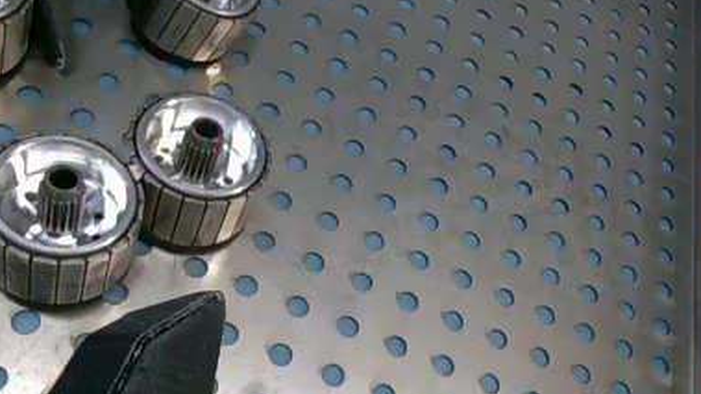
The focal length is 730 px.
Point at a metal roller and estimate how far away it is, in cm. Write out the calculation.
Pixel: (56, 195)
Edges: (58, 135), (58, 306)
Apparent span = 306 - 135 = 171 px
Real span: about 4.0 cm
Distance = focal length * real span / apparent span = 730 * 4.0 / 171 = 17.1 cm
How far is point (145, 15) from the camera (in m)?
0.212
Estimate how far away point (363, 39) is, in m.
0.251
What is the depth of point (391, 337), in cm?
20.4
